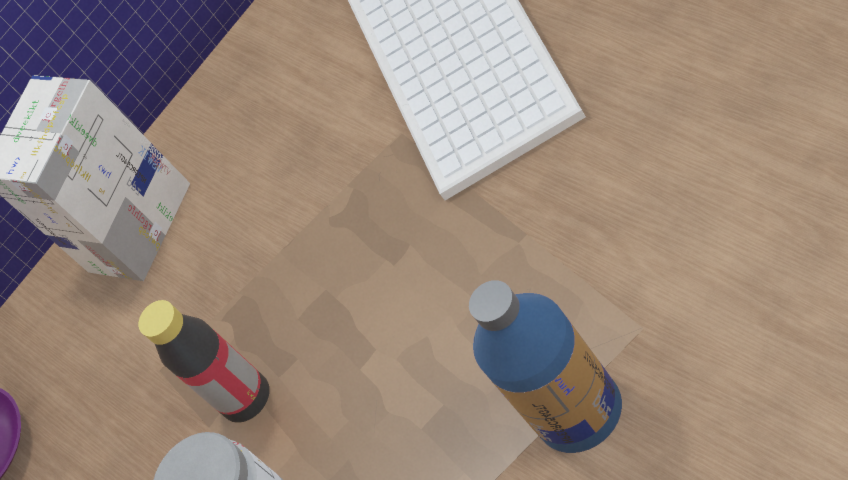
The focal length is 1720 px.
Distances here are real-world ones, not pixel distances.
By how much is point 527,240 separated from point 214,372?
258 mm

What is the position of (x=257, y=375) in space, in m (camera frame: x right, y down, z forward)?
(-0.130, 0.105, 1.336)

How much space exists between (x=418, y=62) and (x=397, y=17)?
0.06 meters

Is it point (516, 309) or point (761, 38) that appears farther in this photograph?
point (761, 38)

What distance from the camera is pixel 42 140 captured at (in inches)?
53.95

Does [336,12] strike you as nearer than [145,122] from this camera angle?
Yes

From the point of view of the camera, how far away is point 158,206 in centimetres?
147.3

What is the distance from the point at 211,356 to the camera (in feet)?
4.20

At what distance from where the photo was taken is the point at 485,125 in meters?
1.37

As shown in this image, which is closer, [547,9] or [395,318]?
[395,318]

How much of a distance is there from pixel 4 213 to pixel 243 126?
35.8 centimetres

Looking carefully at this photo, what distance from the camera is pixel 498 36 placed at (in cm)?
141.8

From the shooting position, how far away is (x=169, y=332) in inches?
49.20

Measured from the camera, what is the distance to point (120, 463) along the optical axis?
137.5 cm

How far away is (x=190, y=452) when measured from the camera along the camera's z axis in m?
1.18

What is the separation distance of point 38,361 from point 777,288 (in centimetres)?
64.1

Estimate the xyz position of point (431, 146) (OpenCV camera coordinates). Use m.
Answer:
(0.006, -0.075, 1.386)

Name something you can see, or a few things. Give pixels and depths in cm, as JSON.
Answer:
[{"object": "box", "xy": [88, 177], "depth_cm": 139.6}]
